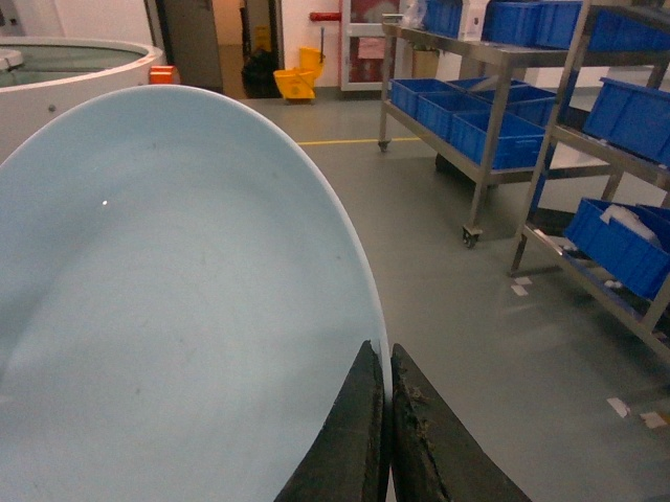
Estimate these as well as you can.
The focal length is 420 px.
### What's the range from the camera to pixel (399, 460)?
roughly 3.2 inches

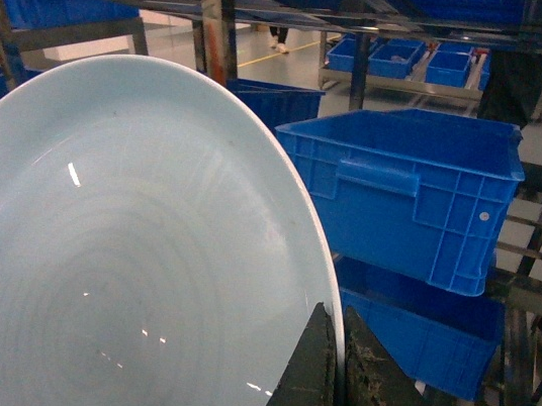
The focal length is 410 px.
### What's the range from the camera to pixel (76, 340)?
roughly 5.4 inches

